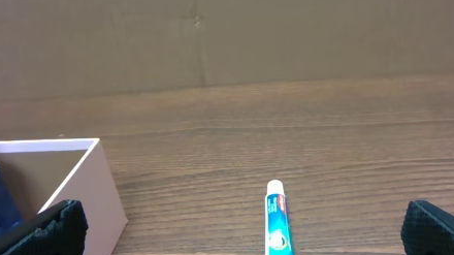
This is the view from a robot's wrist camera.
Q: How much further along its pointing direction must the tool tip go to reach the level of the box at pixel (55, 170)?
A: Only counting the approach direction, the box is forward of the fingertip plane by 193 millimetres.
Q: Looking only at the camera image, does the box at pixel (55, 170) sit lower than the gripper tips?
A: No.
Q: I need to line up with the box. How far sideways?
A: The side-to-side move that centers the gripper on the box is 182 millimetres to the left.
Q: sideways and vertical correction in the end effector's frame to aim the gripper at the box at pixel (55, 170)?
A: In the gripper frame, pointing the fingers straight at the box at pixel (55, 170) calls for a shift of 182 millimetres to the left and 129 millimetres down.
